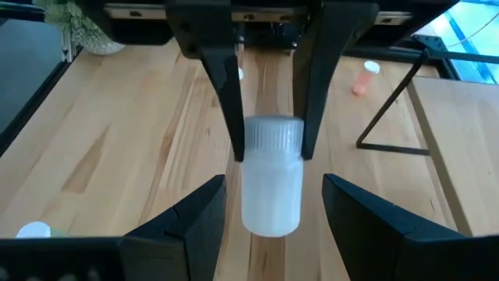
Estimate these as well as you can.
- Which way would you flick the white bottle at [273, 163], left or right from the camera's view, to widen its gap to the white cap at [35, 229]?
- right
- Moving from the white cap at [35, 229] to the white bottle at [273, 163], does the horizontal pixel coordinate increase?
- yes
